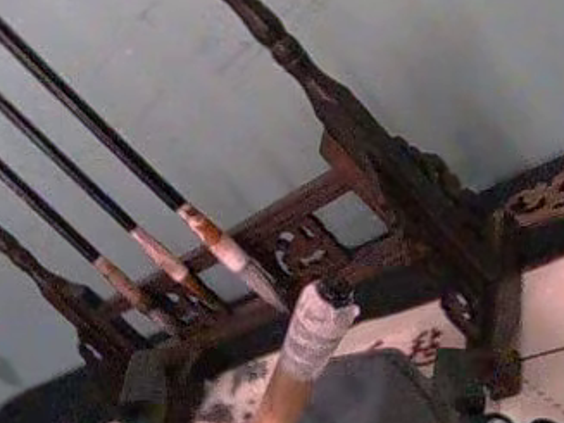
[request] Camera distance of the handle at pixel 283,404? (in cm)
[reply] roughly 20.5 centimeters
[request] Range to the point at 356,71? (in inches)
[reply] roughly 15.9 inches
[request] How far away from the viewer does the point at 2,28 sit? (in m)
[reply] roughly 0.303 meters
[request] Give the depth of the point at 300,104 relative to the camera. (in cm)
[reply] roughly 43.6 centimeters
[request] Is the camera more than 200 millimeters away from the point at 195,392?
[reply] yes
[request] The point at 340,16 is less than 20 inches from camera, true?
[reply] yes
